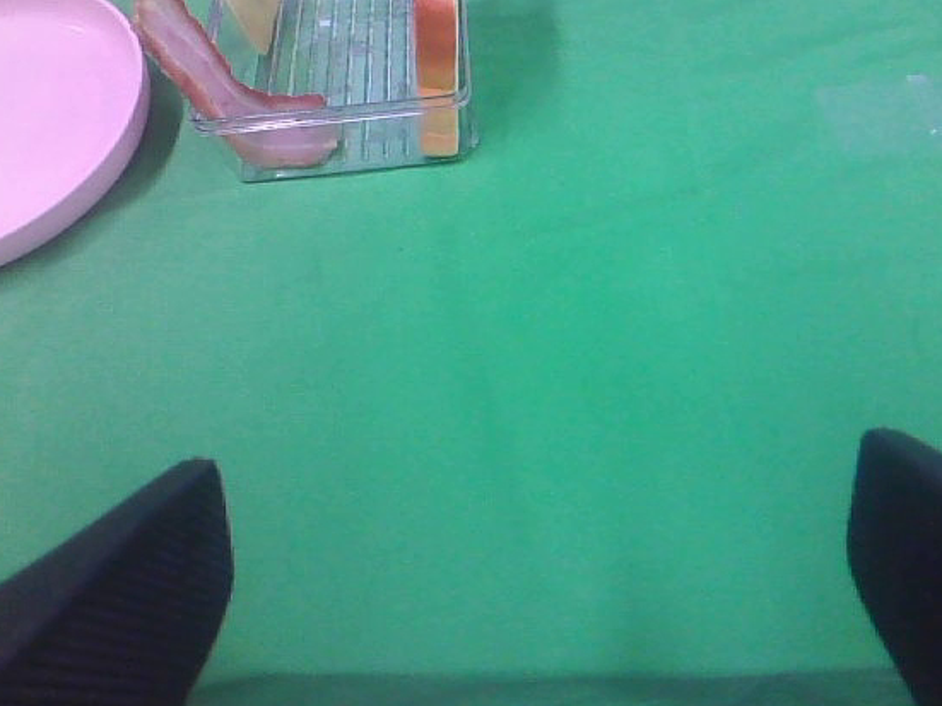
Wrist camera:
Across and up/down, how far is the bacon strip at pixel x=168, y=31 from where the TCP is pointing? 152 millimeters left, 40 millimeters up
In the direction the gripper is pointing, how far off is the bacon strip at pixel x=168, y=31? about 302 millimeters
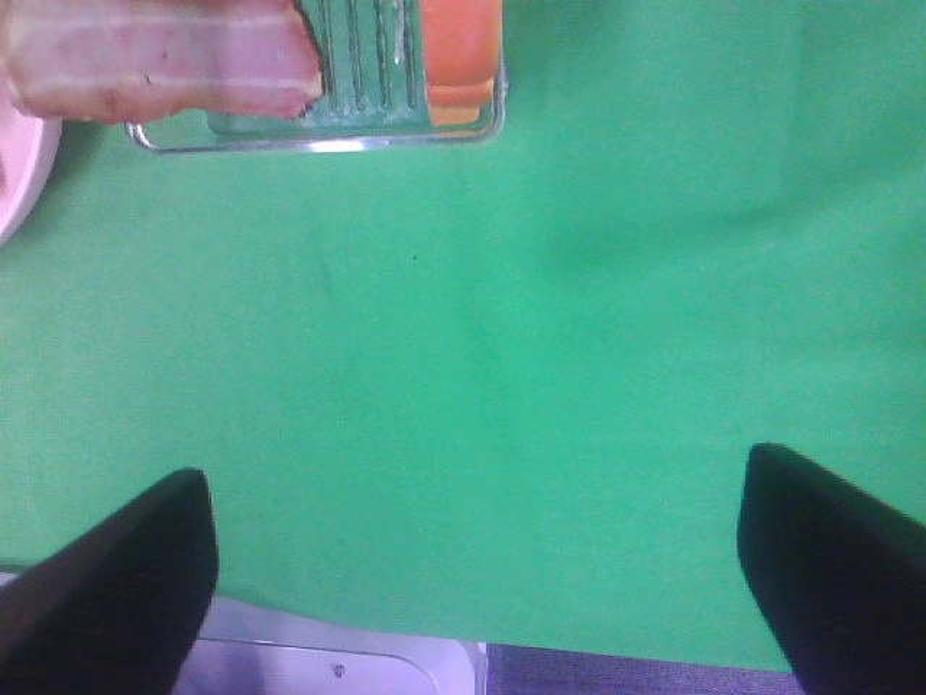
Across and up/down, how far is the bacon strip at pixel x=110, y=61 from where the TCP is pointing? 111 millimeters left, 66 millimeters up
In the direction the gripper is pointing, how far off is the bacon strip at pixel x=110, y=61? about 152 millimeters
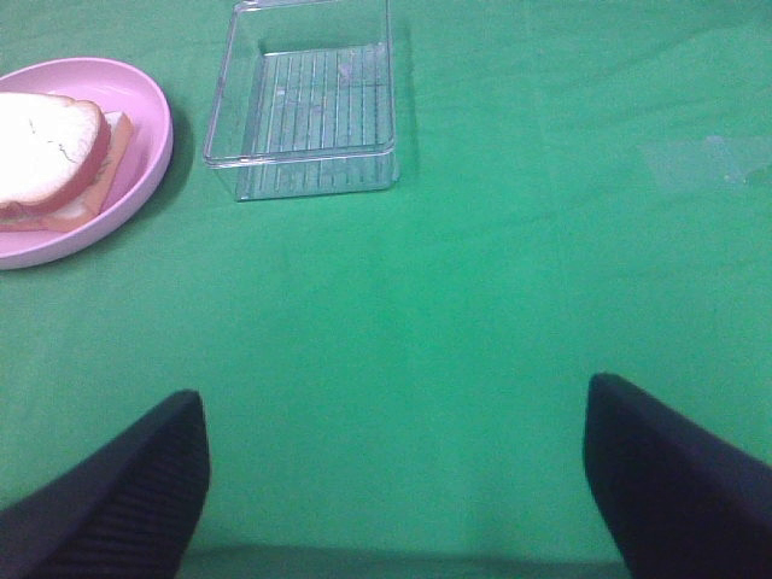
Across and up/down, how far is the bread slice at pixel x=54, y=138 from where the TCP is pointing? 234 millimeters left, 2 millimeters up
In the direction the gripper is pointing, how far off is the bread slice at pixel x=54, y=138? about 352 millimeters
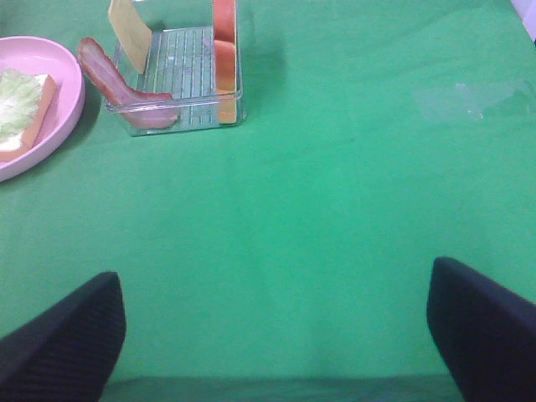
Across and up/down, how far is the bacon strip at pixel x=99, y=67 from where the TCP is pointing? 149 millimeters left, 35 millimeters up
In the direction the gripper is pointing, how far off is the bread slice at pixel x=18, y=144? about 300 millimeters
